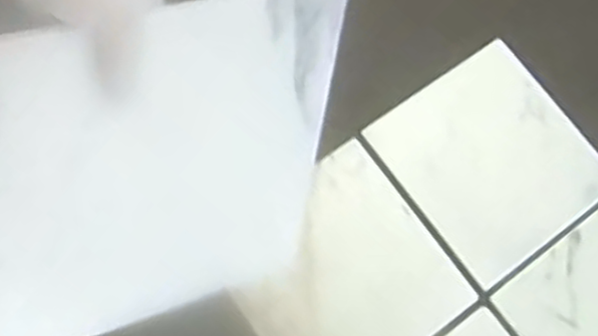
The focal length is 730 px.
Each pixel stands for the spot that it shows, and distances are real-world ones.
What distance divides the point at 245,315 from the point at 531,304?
1.358 ft

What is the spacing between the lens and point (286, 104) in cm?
58.9

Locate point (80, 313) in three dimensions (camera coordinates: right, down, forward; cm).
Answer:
(-17.3, 11.5, 56.0)

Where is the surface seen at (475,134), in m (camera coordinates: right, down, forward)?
(0.269, -0.051, 1.169)

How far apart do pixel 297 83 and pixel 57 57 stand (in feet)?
0.669

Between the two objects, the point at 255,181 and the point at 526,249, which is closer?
the point at 255,181

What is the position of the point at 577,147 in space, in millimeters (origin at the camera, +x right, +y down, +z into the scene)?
(422, -30, 1177)

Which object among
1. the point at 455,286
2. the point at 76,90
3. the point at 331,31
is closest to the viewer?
the point at 76,90

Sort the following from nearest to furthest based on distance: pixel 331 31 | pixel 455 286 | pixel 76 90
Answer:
1. pixel 76 90
2. pixel 331 31
3. pixel 455 286

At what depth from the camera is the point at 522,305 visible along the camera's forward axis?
1.092 m

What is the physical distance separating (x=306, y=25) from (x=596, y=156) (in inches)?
30.47

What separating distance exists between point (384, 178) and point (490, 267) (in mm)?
198

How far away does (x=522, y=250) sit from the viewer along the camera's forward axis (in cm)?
111.5

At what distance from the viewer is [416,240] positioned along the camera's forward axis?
110.1 centimetres

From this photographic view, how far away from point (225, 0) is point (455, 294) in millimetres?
711

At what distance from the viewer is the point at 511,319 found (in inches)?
42.67

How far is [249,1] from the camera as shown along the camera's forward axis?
0.504 metres

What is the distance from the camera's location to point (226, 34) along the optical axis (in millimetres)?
512

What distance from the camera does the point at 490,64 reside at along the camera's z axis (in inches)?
47.44

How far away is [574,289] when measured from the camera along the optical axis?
3.659 ft

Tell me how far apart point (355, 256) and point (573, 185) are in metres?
0.353

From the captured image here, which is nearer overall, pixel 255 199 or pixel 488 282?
pixel 255 199

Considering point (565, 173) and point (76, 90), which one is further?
point (565, 173)
